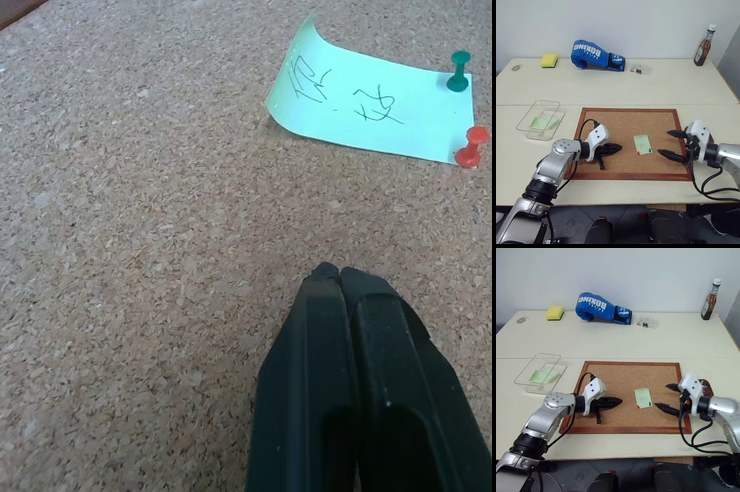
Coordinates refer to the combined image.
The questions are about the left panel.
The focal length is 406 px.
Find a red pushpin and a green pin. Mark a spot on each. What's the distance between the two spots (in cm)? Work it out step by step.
Red pushpin: pixel (471, 147), depth ≈ 12.8 cm
Green pin: pixel (459, 70), depth ≈ 14.9 cm
Offset in the image plane ≈ 3.5 cm
Depth offset = 14.9 − 12.8 = 2.1 cm
Straight-line distance = √(offset in the image plane² + depth offset²) = √(3.5² + 2.1²) = 4.1 cm
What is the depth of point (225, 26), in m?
0.173
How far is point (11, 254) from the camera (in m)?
0.110
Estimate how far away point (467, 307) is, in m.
0.106
